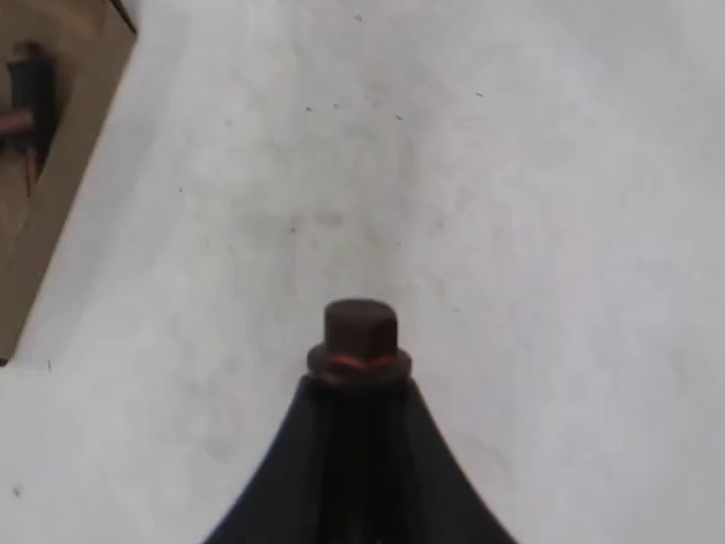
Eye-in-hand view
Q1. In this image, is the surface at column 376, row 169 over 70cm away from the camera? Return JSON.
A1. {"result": false}

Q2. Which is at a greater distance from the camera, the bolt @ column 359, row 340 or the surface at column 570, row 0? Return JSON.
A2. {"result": "surface at column 570, row 0"}

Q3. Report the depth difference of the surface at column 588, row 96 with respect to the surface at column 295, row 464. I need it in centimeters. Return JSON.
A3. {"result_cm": 21.7}

